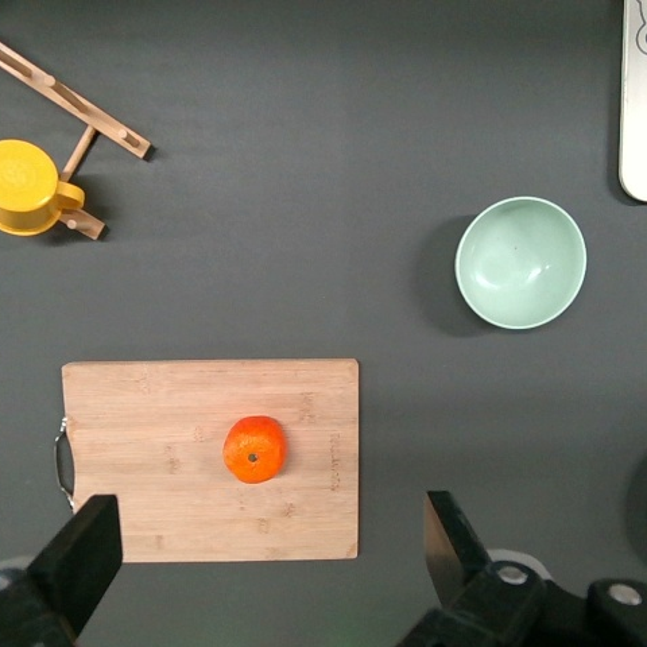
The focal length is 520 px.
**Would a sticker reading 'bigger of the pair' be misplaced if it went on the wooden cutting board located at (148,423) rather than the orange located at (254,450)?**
no

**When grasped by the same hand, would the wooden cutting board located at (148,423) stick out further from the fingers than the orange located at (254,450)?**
yes

